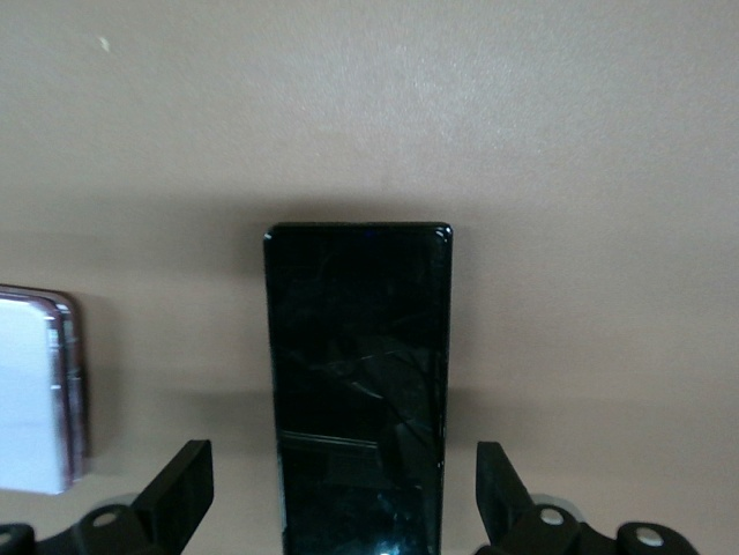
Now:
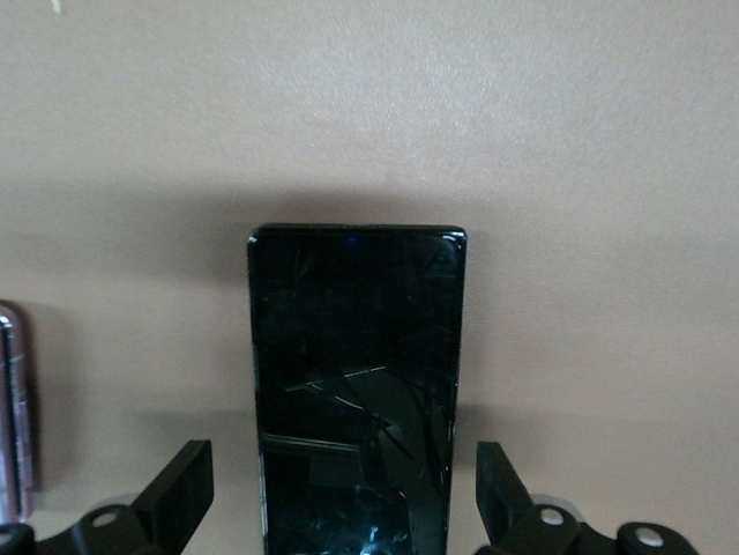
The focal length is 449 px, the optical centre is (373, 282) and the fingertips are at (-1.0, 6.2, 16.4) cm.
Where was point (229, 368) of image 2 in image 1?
[250, 352]
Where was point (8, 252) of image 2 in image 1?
[65, 251]
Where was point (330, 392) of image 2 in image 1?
[349, 377]
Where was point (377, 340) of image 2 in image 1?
[377, 322]
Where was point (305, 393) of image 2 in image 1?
[325, 376]
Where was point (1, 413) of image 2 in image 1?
[58, 387]
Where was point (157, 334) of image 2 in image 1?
[188, 321]
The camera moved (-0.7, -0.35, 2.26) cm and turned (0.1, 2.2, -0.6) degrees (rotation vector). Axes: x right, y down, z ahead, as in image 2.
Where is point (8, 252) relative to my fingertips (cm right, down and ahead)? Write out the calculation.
Match in image 1: (65, 251)
Lens distortion: small
Corrected for the turn = (65, 251) rotated by (-0.1, -2.2, 0.6) degrees = (39, 248)
Parallax in x = 39 − 8 = 31 px
Pixels from centre = 39 − 373 = -334 px
Depth = (focal length × move right − pixels from centre × move ahead) / parallax = (449 × (-0.7) − (-334) × 2.26) / 31 = (-314.3 − (-754.84)) / 31 = 440.54 / 31 = 14.2 cm
Right of the camera ≈ -11.7 cm
Down from the camera ≈ -1.0 cm
Offset = (right, down, depth) − fingertips = (-11.7, -1.0, 14.2) − (-1.0, 6.2, 16.4) = (-10.7, -7.2, -2.2) cm
Between the fingers? no
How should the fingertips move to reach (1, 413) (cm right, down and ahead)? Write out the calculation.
Match in image 1: (58, 387)
Lens distortion: small
Corrected for the turn = (58, 387) rotated by (-0.1, -2.2, 0.6) degrees = (30, 387)
Parallax in x = 30 − 1 = 29 px
Pixels from centre = 30 − 373 = -343 px
Depth = (focal length × move right − pixels from centre × move ahead) / parallax = (449 × (-0.7) − (-343) × 2.26) / 29 = (-314.3 − (-775.18)) / 29 = 460.88 / 29 = 15.9 cm
Right of the camera = (x − centre x) × depth / focal length = (1 − 373) × 15.9 / 449 = -13.2 cm
Down from the camera = (y − centre y) × depth / focal length = (413 − 282) × 15.9 / 449 = 4.6 cm
Offset = (right, down, depth) − fingertips = (-13.2, 4.6, 15.9) − (-1.0, 6.2, 16.4) = (-12.2, -1.6, -0.5) cm
Between the fingers? no
